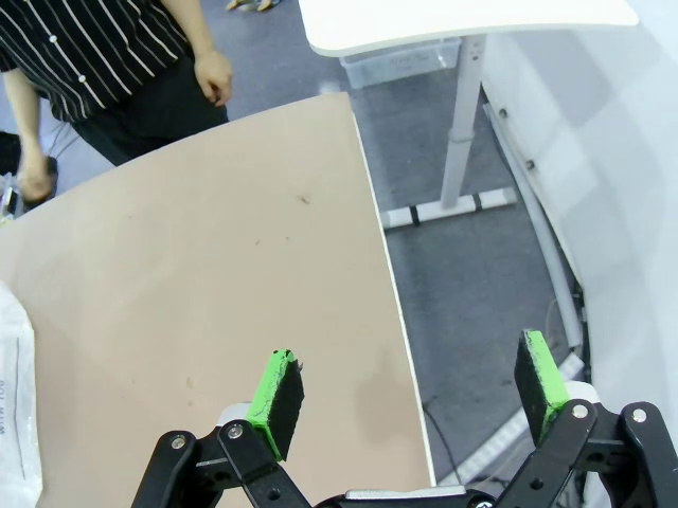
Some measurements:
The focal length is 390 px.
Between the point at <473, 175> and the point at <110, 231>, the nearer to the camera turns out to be the point at <110, 231>.
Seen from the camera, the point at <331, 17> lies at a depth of 50.6 cm.
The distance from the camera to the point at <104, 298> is 42.1 cm.
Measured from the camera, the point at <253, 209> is 43.1 cm away.
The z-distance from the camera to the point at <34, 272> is 46.2 cm.
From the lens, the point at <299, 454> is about 32.7 cm away.
